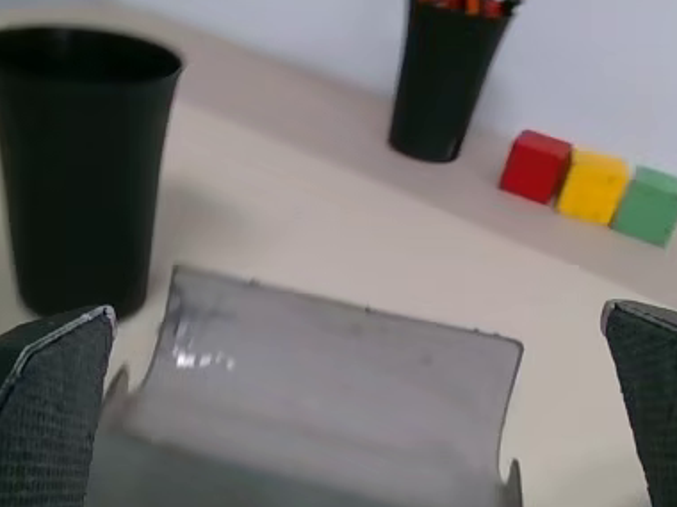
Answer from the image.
Question: Need the farther of point (496, 166) and the open grey case at (319, 434) from the camera.
A: the open grey case at (319, 434)
B: point (496, 166)
Answer: B

Question: Compared with point (394, 189), is point (426, 338) closer to the camera?
A: Yes
B: No
Answer: A

Question: What depth does the camera see point (665, 260) at?
A: 49.0 centimetres
B: 101.2 centimetres
C: 23.7 centimetres
D: 11.5 centimetres
Answer: A

